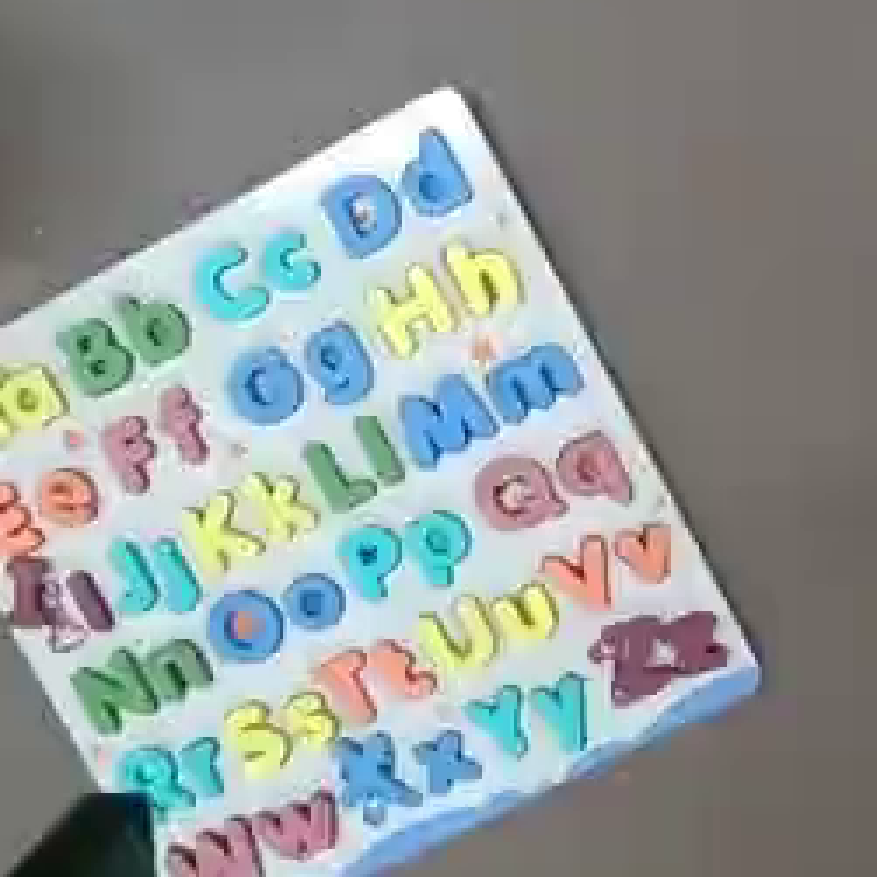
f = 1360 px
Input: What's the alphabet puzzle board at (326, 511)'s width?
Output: Probably around 30.1 cm.
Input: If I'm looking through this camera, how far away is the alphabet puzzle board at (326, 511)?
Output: Its depth is about 60.8 cm.
